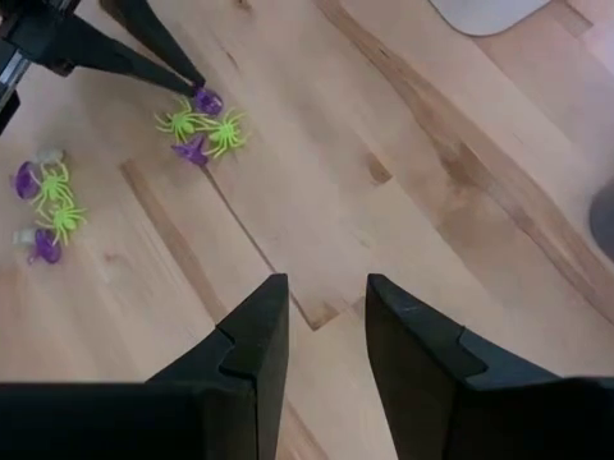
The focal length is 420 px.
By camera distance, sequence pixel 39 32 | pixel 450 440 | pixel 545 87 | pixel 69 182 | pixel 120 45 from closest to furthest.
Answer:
pixel 450 440, pixel 39 32, pixel 120 45, pixel 545 87, pixel 69 182

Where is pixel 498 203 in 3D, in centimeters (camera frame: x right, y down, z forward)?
(10.4, -1.4, 22.8)

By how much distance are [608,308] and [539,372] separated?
19.2 cm

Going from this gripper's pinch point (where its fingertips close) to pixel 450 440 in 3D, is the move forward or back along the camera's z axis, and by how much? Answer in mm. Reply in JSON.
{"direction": "back", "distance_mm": 47}

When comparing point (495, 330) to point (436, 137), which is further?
point (436, 137)

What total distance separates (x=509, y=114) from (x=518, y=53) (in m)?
0.038

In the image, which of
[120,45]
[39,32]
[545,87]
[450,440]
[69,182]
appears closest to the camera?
[450,440]

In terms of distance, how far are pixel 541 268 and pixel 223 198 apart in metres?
0.179

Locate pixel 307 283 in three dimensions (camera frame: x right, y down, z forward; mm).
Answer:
(0, 30, 232)

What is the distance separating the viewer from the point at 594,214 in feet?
0.714

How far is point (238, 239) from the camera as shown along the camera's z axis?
0.792 ft

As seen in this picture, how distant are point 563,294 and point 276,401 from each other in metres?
0.194

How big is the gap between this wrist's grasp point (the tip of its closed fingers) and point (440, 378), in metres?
0.047

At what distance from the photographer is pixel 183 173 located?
9.93 inches

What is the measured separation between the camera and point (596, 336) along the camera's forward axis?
0.211 m

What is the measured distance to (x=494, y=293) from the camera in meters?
0.220

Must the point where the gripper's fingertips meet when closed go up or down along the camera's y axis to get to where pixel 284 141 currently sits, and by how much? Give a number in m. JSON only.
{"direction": "up", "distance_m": 0.071}

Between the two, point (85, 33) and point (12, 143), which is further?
point (12, 143)

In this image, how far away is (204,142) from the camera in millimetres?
254

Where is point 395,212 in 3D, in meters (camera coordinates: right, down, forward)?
(0.049, -0.010, 0.233)

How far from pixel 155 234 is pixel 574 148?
24.3 centimetres

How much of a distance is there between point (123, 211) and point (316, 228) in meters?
0.120

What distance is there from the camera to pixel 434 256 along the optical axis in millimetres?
227

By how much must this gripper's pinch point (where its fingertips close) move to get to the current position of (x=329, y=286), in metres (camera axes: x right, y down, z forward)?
(0.005, 0.014, 0.121)

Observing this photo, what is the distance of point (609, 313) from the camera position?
8.35 inches

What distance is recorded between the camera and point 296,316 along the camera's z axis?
0.230 metres

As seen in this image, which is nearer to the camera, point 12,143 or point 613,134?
point 613,134
